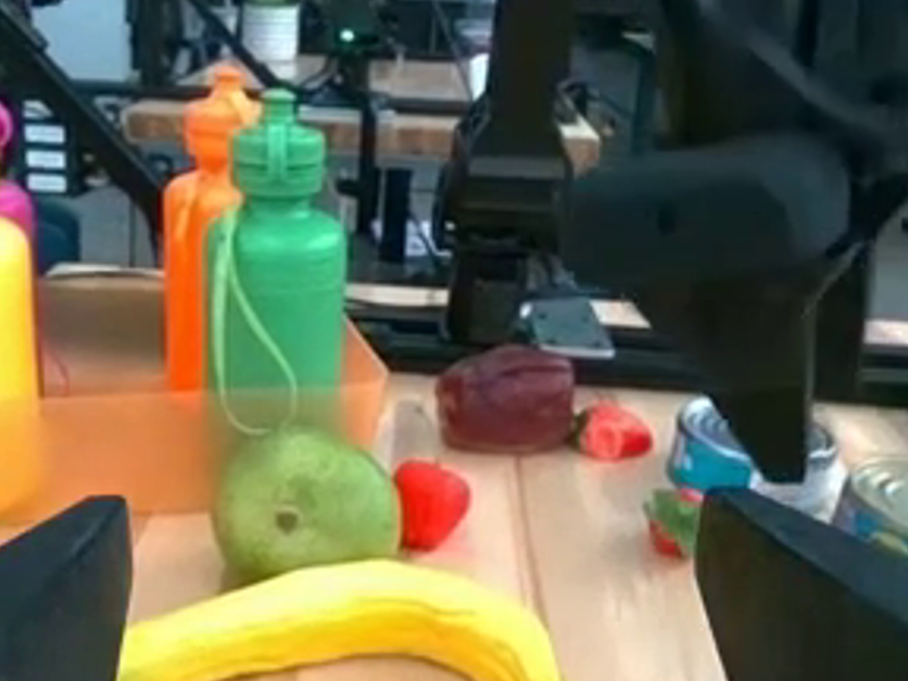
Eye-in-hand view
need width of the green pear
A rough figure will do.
Roughly 77 millimeters.
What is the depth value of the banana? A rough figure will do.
Roughly 397 millimeters.
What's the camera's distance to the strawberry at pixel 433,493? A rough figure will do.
Roughly 488 millimeters.
